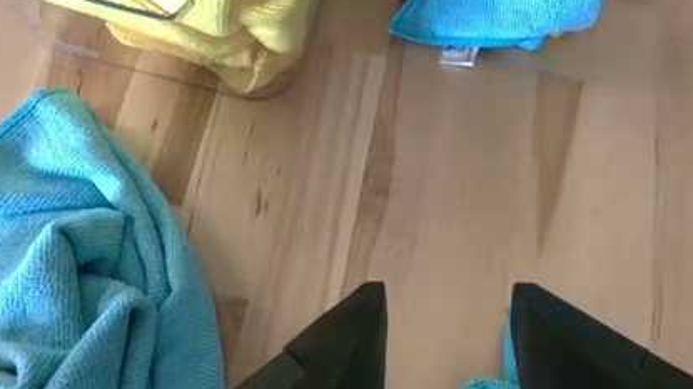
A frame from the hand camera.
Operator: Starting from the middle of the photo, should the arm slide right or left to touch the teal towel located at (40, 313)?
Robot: left
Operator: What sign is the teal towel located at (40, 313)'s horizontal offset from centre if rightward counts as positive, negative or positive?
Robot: negative
